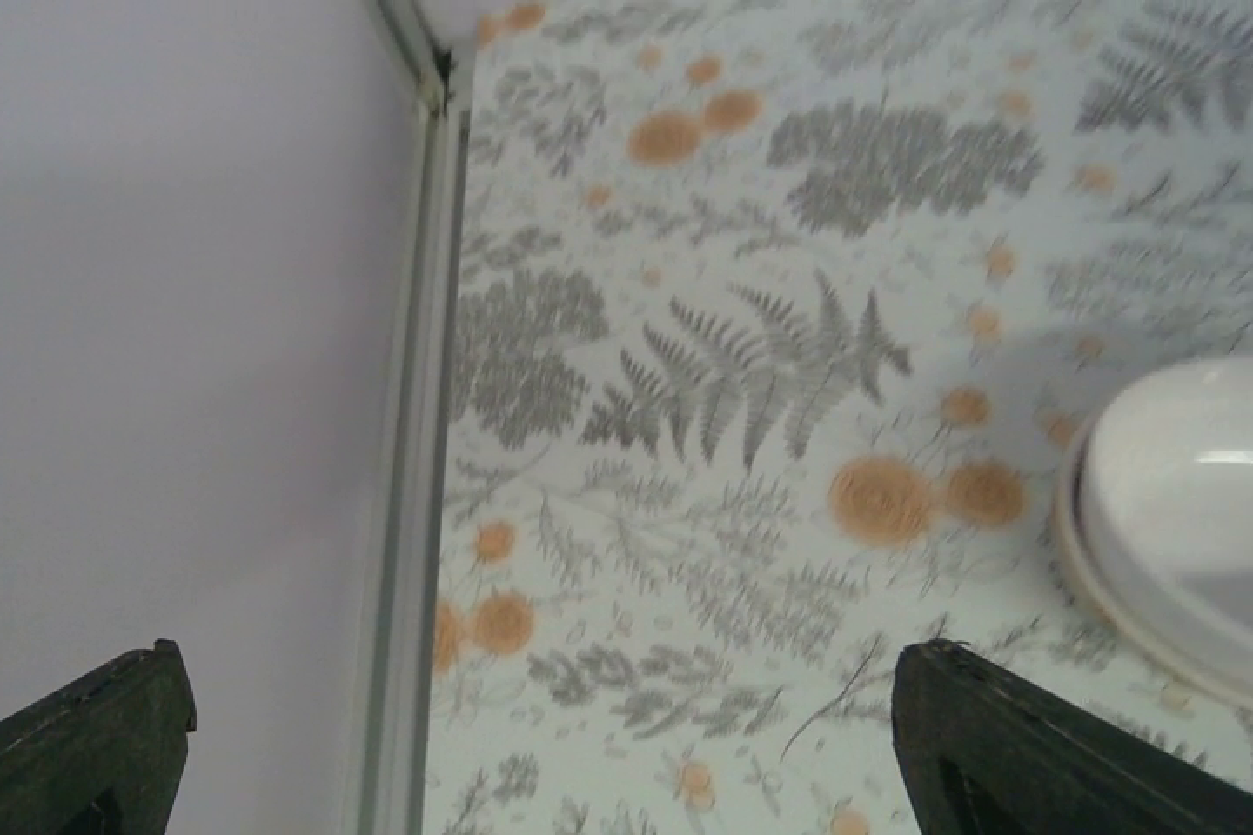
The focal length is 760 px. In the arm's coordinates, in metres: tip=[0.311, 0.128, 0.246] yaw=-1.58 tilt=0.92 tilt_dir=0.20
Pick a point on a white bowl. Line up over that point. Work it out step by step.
White bowl: pixel (1166, 491)
Where the gripper would land: (697, 750)
Offset right in the image: about 0.183 m
Offset up in the image: about 0.086 m
Image right, in the arm's axes = (cos(yaw), sin(yaw)) = (cos(-1.58), sin(-1.58)) = (-0.009, -1.000)
Image up, in the arm's axes = (-sin(yaw), cos(yaw)) = (1.000, -0.009)
Move = offset right * image right + offset up * image up = 0.183 * (-0.009, -1.000) + 0.086 * (1.000, -0.009) = (0.084, -0.184) m
Goal = tip + move = (0.311, 0.128) + (0.084, -0.184) = (0.395, -0.056) m
Distance to move = sqrt(0.084^2 + (-0.184)^2) = 0.202 m
Lined up before the move (within 0.02 m)? 0.202 >= 0.02, so no
